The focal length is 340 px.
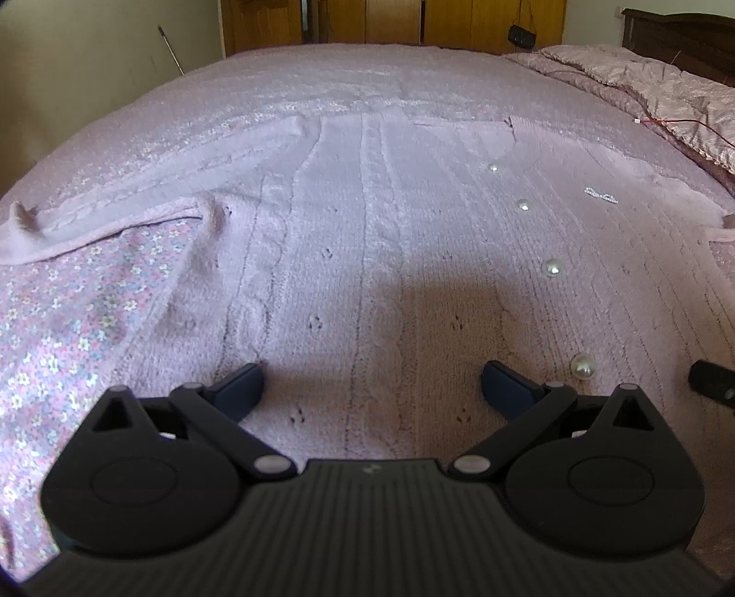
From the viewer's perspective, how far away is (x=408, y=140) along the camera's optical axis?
321mm

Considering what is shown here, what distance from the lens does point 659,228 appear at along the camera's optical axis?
9.50 inches

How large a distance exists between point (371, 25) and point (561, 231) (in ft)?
9.015

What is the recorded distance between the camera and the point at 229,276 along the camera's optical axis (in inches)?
7.07

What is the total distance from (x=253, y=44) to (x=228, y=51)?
0.987ft

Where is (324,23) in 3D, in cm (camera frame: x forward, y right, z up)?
(225.8, -40.4, 219.9)

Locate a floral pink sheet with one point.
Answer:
(69, 312)

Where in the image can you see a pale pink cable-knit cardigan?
(367, 256)

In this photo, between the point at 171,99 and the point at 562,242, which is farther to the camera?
the point at 171,99

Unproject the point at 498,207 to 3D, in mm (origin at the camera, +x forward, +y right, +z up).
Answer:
(238, 94, 56)

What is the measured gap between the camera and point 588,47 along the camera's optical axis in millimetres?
1012

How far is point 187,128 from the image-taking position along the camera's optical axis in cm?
37.4

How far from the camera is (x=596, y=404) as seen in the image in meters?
0.078

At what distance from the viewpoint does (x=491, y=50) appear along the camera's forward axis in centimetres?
216.8

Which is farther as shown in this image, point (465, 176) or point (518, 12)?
point (518, 12)

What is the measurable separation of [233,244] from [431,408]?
151mm

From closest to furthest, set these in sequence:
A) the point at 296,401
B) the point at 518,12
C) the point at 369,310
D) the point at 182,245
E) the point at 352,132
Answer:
the point at 296,401
the point at 369,310
the point at 182,245
the point at 352,132
the point at 518,12

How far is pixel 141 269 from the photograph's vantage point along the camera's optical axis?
0.597 ft

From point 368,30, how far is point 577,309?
9.280 ft
